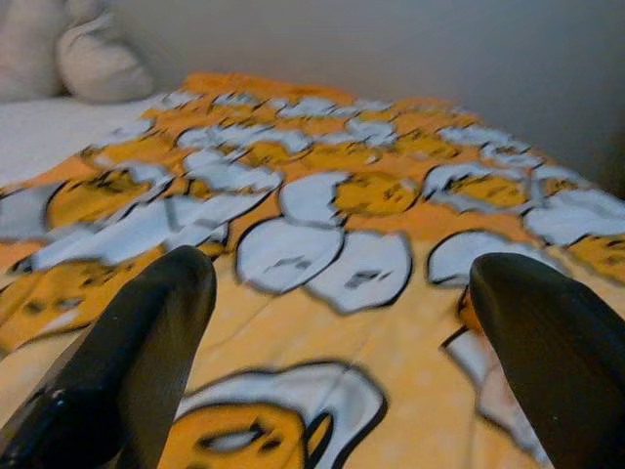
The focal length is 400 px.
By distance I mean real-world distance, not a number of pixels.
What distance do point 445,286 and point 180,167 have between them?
1.378 ft

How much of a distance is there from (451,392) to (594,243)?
0.292 meters

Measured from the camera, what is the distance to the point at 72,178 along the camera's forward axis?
552mm

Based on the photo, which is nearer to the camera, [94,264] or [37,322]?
[37,322]

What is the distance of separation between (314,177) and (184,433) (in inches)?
15.69

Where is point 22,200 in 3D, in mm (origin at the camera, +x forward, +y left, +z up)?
(454, 332, 35)

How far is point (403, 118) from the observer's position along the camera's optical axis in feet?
2.964

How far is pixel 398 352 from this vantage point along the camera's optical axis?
278mm

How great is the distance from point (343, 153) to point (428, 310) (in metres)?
0.414

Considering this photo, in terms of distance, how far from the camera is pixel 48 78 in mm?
1010

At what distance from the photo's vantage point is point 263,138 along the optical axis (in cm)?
73.9

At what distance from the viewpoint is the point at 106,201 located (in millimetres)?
476

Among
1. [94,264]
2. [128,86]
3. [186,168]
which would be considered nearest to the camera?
[94,264]

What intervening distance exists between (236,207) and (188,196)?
0.226ft

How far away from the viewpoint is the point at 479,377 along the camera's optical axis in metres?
0.261

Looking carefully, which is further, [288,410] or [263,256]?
[263,256]

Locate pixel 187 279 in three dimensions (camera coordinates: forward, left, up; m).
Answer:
(0.085, 0.027, -0.010)

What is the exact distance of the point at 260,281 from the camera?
1.144 feet

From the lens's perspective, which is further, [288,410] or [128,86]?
[128,86]

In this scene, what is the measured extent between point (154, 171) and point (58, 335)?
13.16 inches

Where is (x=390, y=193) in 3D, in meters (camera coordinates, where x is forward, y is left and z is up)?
(0.526, -0.102, 0.049)

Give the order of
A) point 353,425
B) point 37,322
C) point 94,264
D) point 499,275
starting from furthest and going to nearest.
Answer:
point 94,264, point 37,322, point 353,425, point 499,275

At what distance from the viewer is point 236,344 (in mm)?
282
